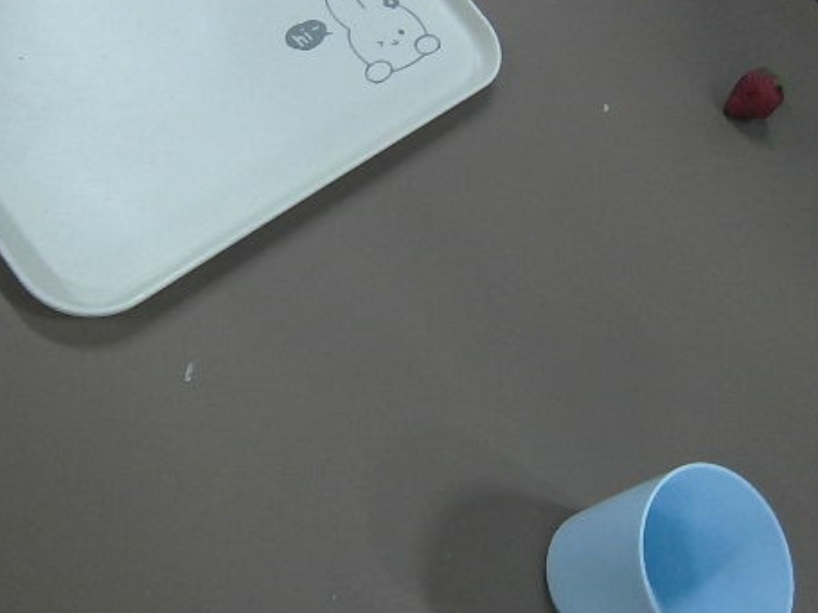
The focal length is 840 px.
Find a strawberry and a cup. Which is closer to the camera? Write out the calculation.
Strawberry: at (755, 94), depth ≈ 54.9 cm
Cup: at (676, 568), depth ≈ 38.6 cm
Comparison: 38.6 < 54.9
Answer: cup
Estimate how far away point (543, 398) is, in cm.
42.7
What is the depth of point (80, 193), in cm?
37.5
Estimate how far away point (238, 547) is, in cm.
34.6
